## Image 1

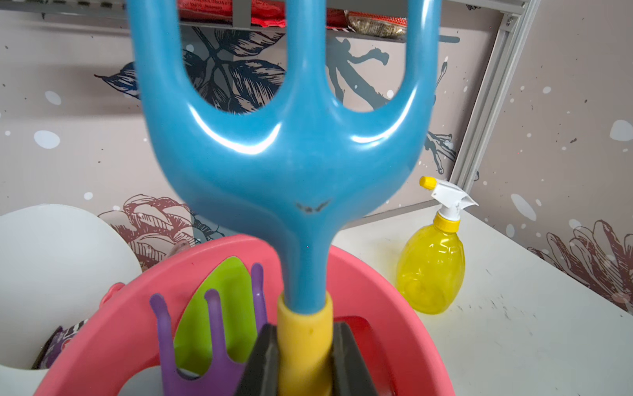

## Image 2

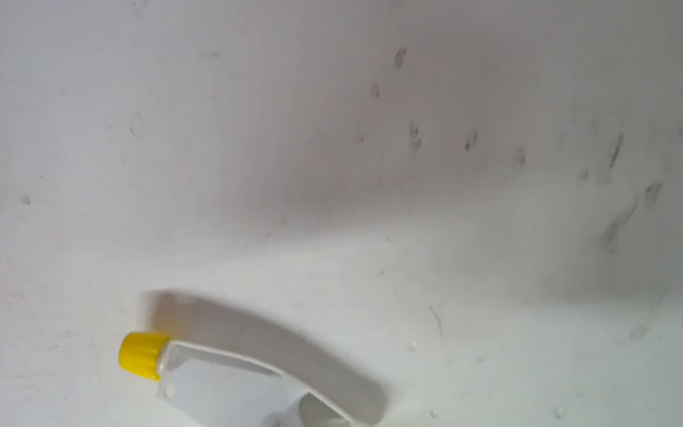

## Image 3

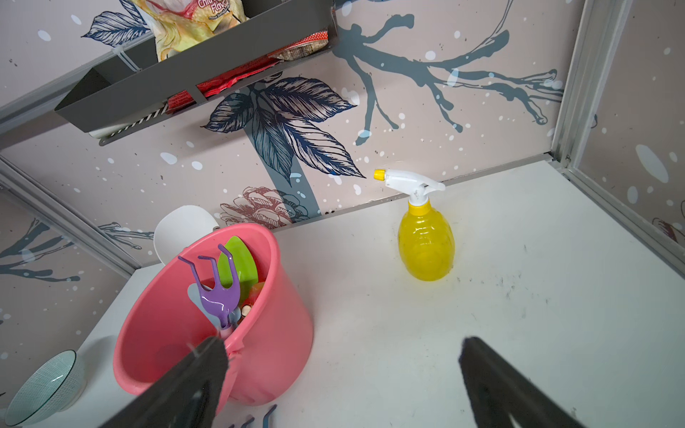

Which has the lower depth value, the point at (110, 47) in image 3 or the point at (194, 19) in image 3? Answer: point at (194, 19) in image 3
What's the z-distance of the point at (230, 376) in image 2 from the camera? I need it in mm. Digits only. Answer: 132
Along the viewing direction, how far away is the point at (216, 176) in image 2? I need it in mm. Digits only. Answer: 147
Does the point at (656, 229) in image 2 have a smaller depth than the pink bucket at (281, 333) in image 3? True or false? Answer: True
